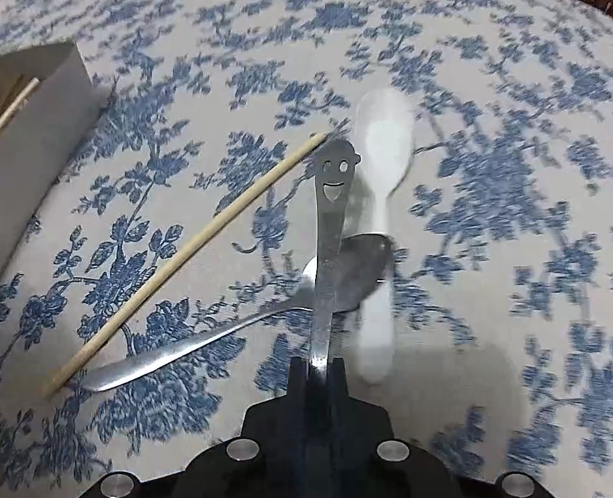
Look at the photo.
In this image, the depth of the single chopstick @ (x=187, y=249) is roughly 0.18 metres.
In this image, the depth of the white plastic spoon @ (x=383, y=145) is roughly 0.20 metres.
In this image, the depth of pixel (x=458, y=326) is roughly 0.16 metres.
In this image, the depth of the smiley-face handle @ (x=332, y=172) is roughly 0.16 metres.
In this image, the depth of pixel (x=89, y=260) is roughly 0.18 metres.
In this image, the depth of pixel (x=129, y=266) is roughly 0.18 metres.
From where the picture was taken, pixel (x=282, y=159) is about 0.21 metres away.
Comparing how far pixel (x=610, y=21) and pixel (x=537, y=351) are from the camera, the nearer is pixel (x=537, y=351).
